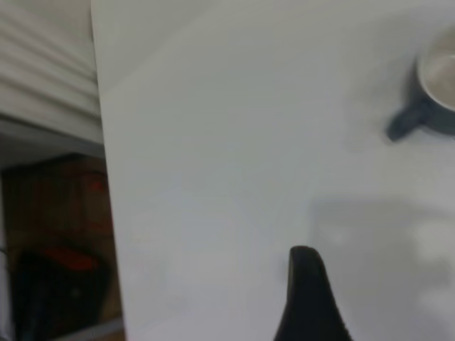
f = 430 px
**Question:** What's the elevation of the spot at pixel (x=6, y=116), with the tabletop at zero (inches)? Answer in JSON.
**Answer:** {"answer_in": 2.6}

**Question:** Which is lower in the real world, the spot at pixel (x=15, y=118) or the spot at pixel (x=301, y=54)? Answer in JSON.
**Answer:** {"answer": "spot at pixel (x=301, y=54)"}

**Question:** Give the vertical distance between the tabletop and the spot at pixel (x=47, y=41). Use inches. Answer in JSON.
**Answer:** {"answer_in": 2.1}

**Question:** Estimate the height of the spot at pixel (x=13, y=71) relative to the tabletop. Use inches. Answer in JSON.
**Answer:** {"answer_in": 3.4}

